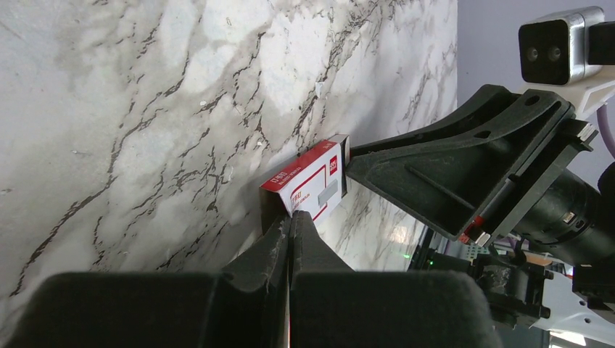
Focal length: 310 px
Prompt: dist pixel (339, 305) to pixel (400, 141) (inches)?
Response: 7.4 inches.

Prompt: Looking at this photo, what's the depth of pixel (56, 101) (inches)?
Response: 3.2 inches.

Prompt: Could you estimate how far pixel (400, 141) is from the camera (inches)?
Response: 8.2 inches.

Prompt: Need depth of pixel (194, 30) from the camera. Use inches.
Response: 4.3 inches.

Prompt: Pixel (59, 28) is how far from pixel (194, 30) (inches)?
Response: 1.6 inches.

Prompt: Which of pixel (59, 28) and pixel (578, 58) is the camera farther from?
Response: Pixel (578, 58).

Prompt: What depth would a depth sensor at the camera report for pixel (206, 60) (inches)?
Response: 4.6 inches.

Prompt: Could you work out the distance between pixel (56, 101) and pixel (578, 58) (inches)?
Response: 10.2 inches.

